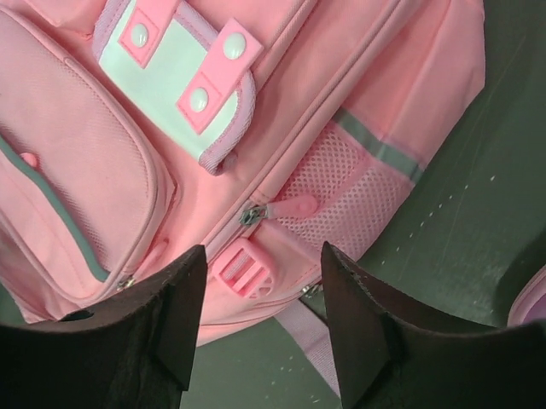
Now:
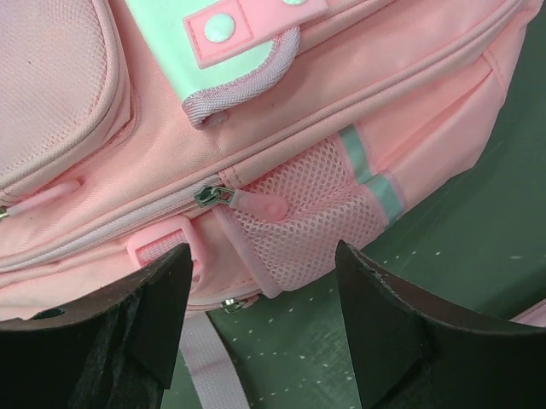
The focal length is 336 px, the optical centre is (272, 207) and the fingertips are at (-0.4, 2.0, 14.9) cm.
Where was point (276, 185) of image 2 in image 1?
[301, 185]
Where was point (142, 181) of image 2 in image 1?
[201, 225]
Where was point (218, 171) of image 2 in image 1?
[249, 196]
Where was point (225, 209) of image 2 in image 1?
[268, 221]
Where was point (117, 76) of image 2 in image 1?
[152, 164]
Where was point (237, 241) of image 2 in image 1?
[289, 241]
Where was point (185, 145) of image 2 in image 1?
[218, 187]
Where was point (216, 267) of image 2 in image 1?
[283, 266]
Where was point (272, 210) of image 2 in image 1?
[303, 208]
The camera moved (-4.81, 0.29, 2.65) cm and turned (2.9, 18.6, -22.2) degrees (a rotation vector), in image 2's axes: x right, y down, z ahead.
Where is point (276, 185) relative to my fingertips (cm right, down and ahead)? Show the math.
Match in image 1: (301, 185)
Lens distortion: small
Without the rotation = (301, 185) rotated by (-2.9, -18.6, 22.2) degrees = (196, 193)
Shift in x = 196 − 276 = -80 px
Pixels from centre = 196 − 272 = -76 px
Depth = (focal length × move right − pixels from centre × move ahead) / shift = (336 × (-4.81) − (-76) × 2.65) / (-80) = (-1616.16 − (-201.4)) / (-80) = -1414.76 / (-80) = 17.7 cm
Right of the camera = (x − centre x) × depth / focal length = (276 − 272) × 17.7 / 336 = 0.2 cm
Down from the camera = (y − centre y) × depth / focal length = (185 − 207) × 17.7 / 336 = -1.2 cm
From the fingertips = (right, down, depth) − fingertips = (0.2, -1.2, 17.7) − (-0.4, 2.0, 14.9) = (0.6, -3.2, 2.8) cm
Would closing now pinch that exact spot? no
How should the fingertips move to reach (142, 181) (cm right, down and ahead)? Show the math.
Match in image 1: (201, 225)
Lens distortion: small
Without the rotation = (201, 225) rotated by (-2.9, -18.6, 22.2) degrees = (71, 190)
Shift in x = 71 − 142 = -71 px
Pixels from centre = 71 − 272 = -201 px
Depth = (focal length × move right − pixels from centre × move ahead) / shift = (336 × (-4.81) − (-201) × 2.65) / (-71) = (-1616.16 − (-532.65)) / (-71) = -1083.51 / (-71) = 15.3 cm
Right of the camera = (x − centre x) × depth / focal length = (142 − 272) × 15.3 / 336 = -5.9 cm
Down from the camera = (y − centre y) × depth / focal length = (181 − 207) × 15.3 / 336 = -1.2 cm
From the fingertips = (right, down, depth) − fingertips = (-5.9, -1.2, 15.3) − (-0.4, 2.0, 14.9) = (-5.5, -3.2, 0.4) cm
Would closing now pinch that exact spot? no
